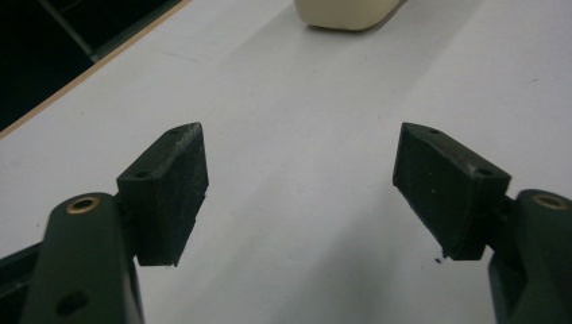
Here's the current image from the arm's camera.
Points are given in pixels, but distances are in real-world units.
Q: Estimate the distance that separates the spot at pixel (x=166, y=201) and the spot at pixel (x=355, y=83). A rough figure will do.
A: I get 6 inches.
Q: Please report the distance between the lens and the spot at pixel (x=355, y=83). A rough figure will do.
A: Its depth is about 8 inches.
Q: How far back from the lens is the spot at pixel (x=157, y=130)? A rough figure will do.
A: 9 inches, roughly.
